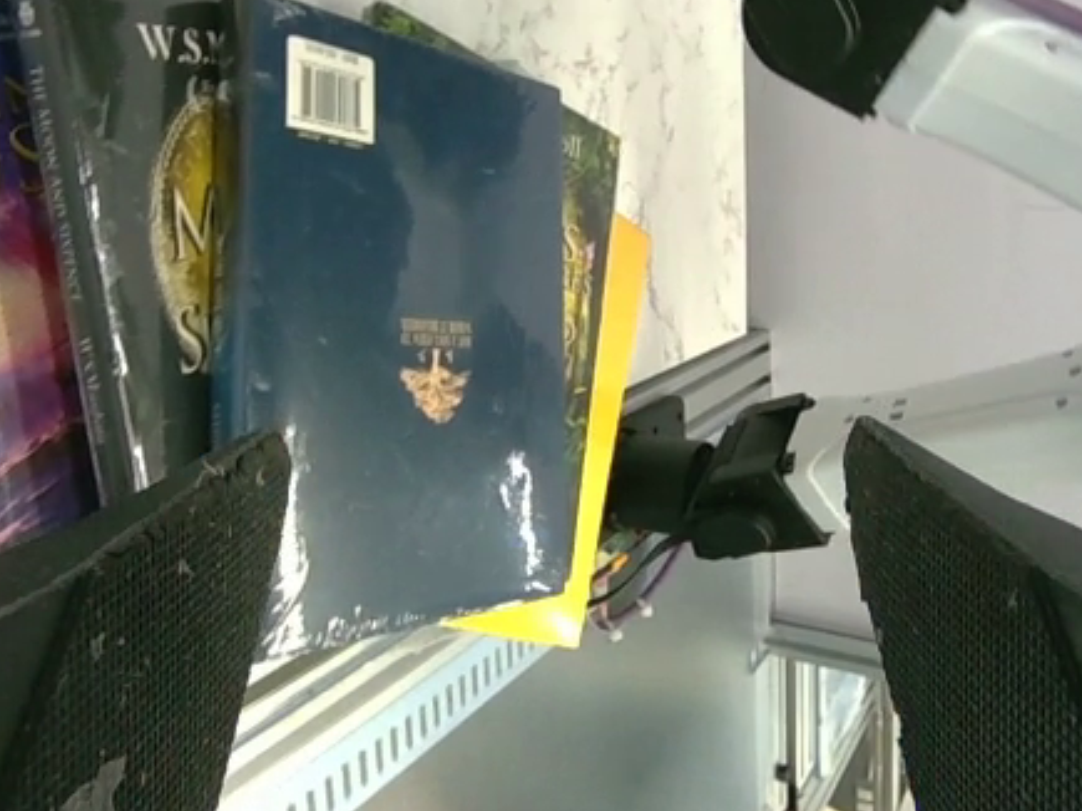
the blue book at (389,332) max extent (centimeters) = 21.4
